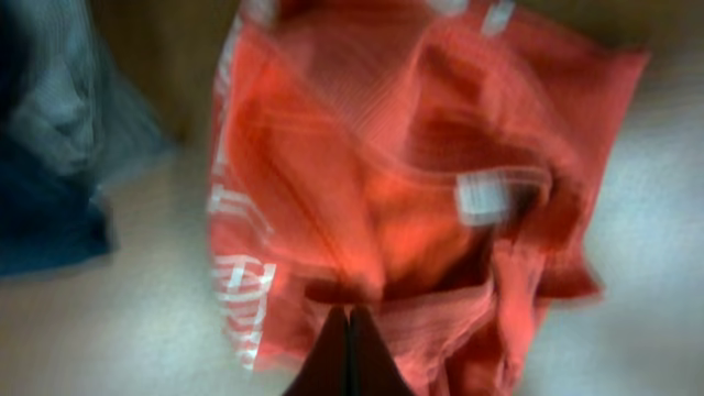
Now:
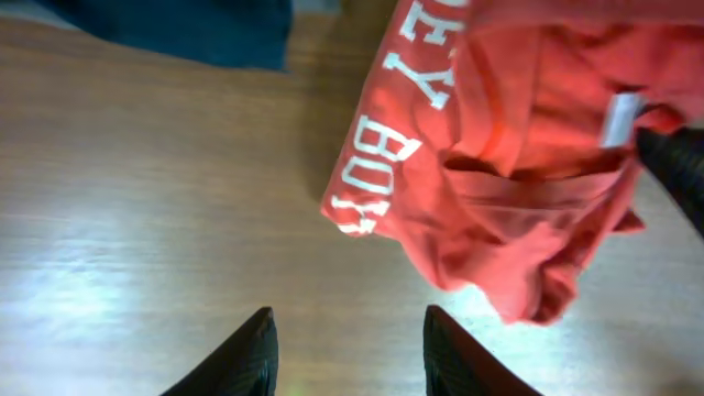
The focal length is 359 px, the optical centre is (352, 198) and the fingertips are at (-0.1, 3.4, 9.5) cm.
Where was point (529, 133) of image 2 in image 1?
[385, 237]
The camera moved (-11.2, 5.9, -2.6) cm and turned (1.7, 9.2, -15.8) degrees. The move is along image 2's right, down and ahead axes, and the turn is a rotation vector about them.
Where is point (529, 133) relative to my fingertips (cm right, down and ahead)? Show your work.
Same point in image 1: (385, 237)
Lens distortion: small
With the camera's turn undone = (385, 237) rotated by (-1.7, -9.2, 15.8) degrees = (315, 247)
Disparity in x = 315 − 529 = -214 px
Pixels from centre = 315 − 352 = -37 px
Depth = (focal length × move right − pixels from centre × move ahead) / disparity = (359 × (-11.2) − (-37) × (-2.6)) / (-214) = (-4020.8 − 96.2) / (-214) = -4117 / (-214) = 19.2 cm
Right of the camera = (x − centre x) × depth / focal length = (529 − 352) × 19.2 / 359 = 9.5 cm
Down from the camera = (y − centre y) × depth / focal length = (133 − 198) × 19.2 / 359 = -3.5 cm
From the fingertips = (right, down, depth) − fingertips = (9.5, -3.5, 19.2) − (-0.1, 3.4, 9.5) = (9.6, -6.9, 9.7) cm
Would the fingertips close on that exact spot? no
